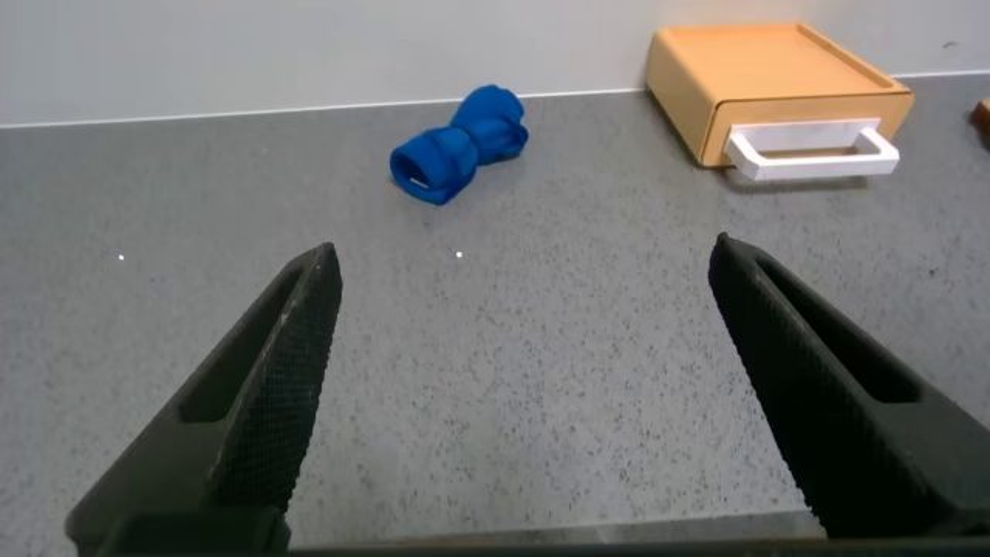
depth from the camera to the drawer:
53.0 centimeters
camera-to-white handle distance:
49.9 centimeters
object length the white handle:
15.2 centimeters
